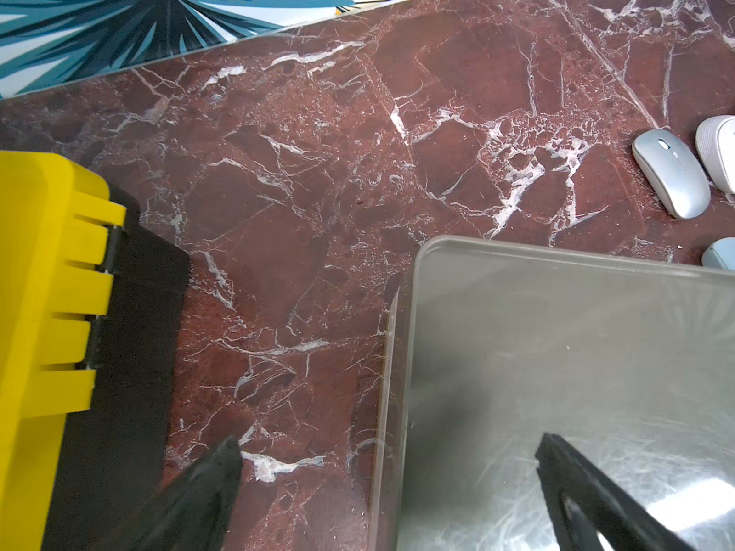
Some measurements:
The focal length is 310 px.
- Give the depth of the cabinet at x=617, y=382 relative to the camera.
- Around 133mm
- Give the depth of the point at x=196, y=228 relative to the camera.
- Around 354mm
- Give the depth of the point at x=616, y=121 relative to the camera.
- Around 376mm
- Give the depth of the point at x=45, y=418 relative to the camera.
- Around 186mm
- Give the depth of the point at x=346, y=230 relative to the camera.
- Around 351mm
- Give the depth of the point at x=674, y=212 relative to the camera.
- Around 341mm
